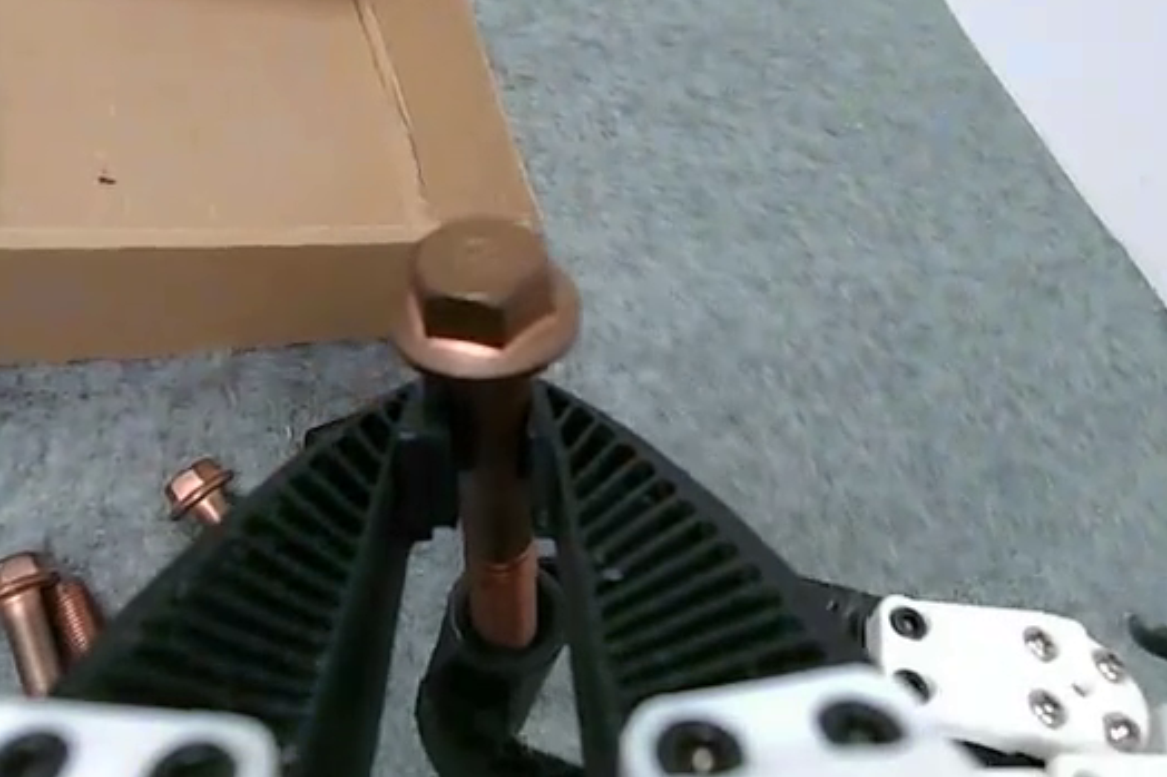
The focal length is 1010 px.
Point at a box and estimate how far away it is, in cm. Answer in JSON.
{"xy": [170, 94], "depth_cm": 40.6}
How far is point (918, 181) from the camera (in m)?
0.573
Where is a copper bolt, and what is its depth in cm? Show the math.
Position in the image: (16, 584)
Endpoints: (10, 558), (20, 682)
Size in the image = √((20 − 10)² + (682 − 558)²) = 124 px
Actual size ≈ 3.2 cm
Distance = focal length × actual size ÷ size in the image = 1010 × 3.2 ÷ 124 = 26.1 cm
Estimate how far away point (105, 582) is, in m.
0.289
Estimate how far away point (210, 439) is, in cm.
32.6
